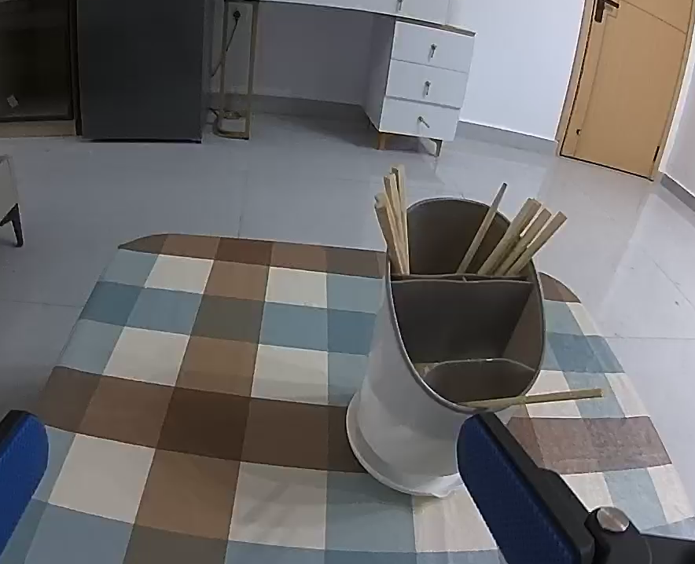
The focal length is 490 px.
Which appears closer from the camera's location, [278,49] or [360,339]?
[360,339]

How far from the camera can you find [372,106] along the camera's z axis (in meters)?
2.024

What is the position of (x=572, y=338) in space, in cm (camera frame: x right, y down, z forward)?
(26.7, 6.4, 52.3)

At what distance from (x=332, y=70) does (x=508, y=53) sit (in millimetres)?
934

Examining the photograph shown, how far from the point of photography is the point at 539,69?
2291mm

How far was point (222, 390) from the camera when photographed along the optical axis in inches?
14.72

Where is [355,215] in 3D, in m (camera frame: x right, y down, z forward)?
(0.027, -0.199, 1.457)

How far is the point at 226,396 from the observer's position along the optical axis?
370 mm

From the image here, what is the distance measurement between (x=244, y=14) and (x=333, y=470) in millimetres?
2076

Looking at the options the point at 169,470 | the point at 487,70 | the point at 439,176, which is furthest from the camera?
the point at 487,70

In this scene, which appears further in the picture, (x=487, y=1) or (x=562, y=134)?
(x=562, y=134)

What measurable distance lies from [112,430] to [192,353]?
10.5 cm

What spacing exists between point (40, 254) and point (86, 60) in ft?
2.906

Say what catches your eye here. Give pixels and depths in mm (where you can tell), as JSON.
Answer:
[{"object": "checked tablecloth", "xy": [211, 503], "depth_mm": 290}, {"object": "white utensil holder", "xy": [417, 415], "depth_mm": 277}, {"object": "door", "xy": [630, 5]}, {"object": "dresser", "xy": [424, 83], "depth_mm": 1807}, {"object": "single chopstick", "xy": [535, 400]}]

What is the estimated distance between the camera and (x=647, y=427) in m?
0.421

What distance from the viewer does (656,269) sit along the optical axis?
1.618 m

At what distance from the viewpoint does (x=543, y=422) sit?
408 millimetres

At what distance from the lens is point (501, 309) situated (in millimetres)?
312
